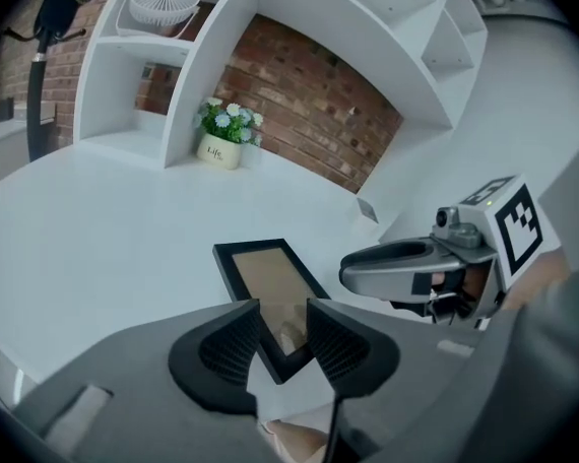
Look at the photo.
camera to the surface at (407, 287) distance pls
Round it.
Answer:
approximately 10cm
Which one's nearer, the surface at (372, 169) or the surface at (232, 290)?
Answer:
the surface at (232, 290)
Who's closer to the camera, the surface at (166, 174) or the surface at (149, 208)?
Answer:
the surface at (149, 208)
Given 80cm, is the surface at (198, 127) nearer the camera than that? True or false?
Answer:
true
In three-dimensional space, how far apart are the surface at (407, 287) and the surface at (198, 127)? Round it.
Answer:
approximately 53cm
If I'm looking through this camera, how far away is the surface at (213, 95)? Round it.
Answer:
approximately 39cm
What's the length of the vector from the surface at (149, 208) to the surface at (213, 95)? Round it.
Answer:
approximately 49cm
